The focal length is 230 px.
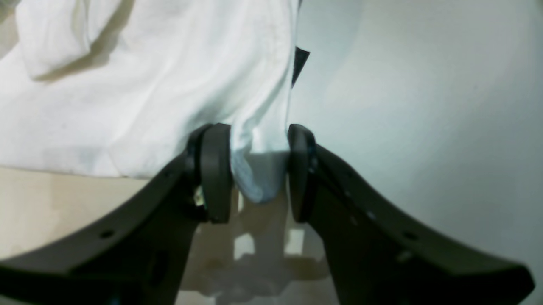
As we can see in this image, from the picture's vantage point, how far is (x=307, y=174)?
0.083 meters

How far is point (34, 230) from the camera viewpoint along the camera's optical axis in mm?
118

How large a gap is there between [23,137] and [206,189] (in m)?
0.095

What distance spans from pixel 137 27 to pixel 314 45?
8.3 cm

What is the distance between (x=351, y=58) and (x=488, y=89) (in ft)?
0.250

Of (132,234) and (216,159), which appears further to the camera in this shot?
(216,159)

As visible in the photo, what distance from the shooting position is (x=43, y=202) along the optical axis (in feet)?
0.383

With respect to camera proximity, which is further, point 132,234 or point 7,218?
point 7,218

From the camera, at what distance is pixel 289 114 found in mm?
114

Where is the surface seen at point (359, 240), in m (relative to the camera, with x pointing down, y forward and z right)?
(0.025, 0.066, 0.025)

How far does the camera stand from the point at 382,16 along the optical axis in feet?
0.381

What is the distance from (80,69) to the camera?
10.7cm

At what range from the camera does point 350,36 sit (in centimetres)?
11.6

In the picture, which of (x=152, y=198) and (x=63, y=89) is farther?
(x=63, y=89)

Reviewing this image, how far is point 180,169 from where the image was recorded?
0.081 meters

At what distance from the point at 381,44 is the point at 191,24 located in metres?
0.093

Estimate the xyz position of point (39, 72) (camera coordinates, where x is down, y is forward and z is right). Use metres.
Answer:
(-0.036, 0.103, -0.105)
